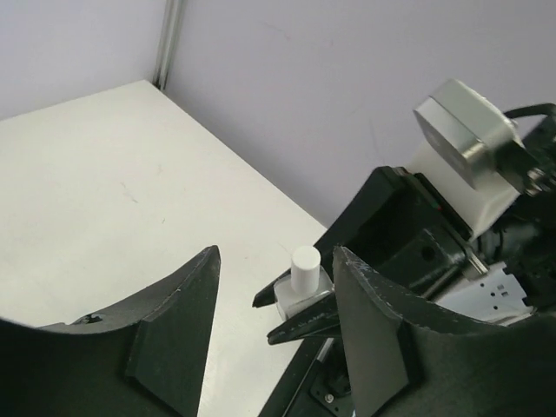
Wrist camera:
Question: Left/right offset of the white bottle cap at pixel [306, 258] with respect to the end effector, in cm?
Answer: 1.7cm to the right

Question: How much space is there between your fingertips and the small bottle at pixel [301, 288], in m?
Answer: About 0.063m

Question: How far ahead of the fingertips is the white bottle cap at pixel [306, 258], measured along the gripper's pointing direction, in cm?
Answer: About 2.2cm

